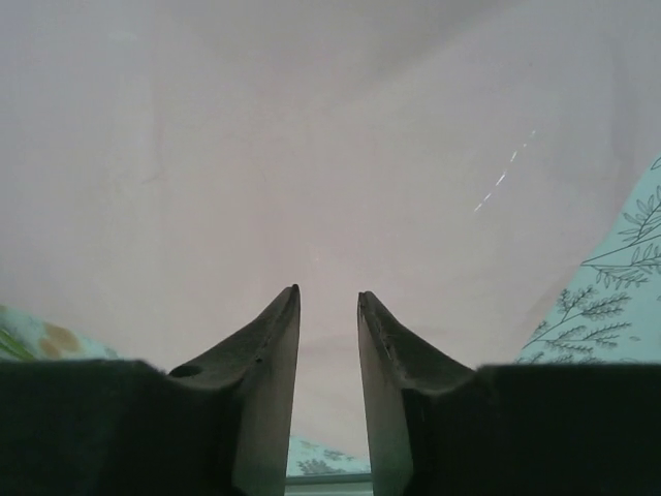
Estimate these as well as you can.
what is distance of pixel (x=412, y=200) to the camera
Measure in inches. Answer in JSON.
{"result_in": 9.0}

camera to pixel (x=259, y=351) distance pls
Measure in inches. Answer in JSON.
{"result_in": 3.4}

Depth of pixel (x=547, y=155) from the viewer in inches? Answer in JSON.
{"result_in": 7.7}

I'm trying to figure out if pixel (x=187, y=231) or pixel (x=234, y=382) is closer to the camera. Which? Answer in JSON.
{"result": "pixel (x=234, y=382)"}

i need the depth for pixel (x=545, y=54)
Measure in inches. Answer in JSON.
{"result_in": 6.9}

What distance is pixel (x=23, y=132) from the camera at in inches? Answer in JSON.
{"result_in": 11.3}

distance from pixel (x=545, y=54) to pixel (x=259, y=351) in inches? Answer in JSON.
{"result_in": 6.9}

